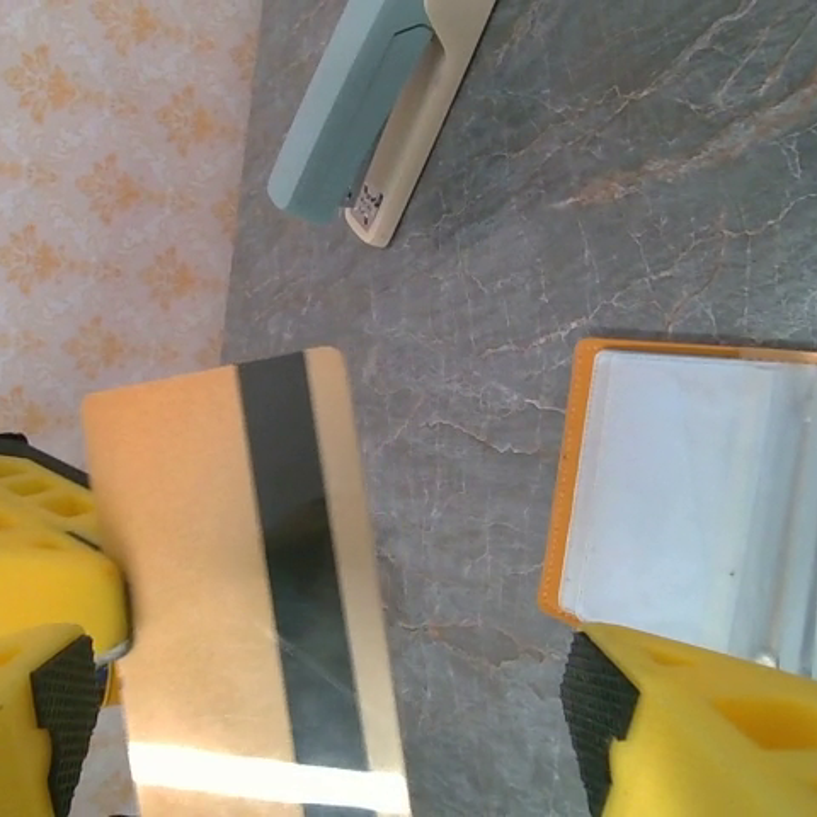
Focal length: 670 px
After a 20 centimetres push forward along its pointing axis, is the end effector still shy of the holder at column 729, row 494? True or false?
False.
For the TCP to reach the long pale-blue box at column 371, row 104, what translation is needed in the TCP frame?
2.0 centimetres to the right, 6.2 centimetres up and 27.0 centimetres forward.
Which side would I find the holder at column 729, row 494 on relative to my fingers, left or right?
Confirmed: right.
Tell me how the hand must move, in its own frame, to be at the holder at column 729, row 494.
It's 11.6 centimetres to the right, 3.5 centimetres down and 9.2 centimetres forward in the gripper's frame.
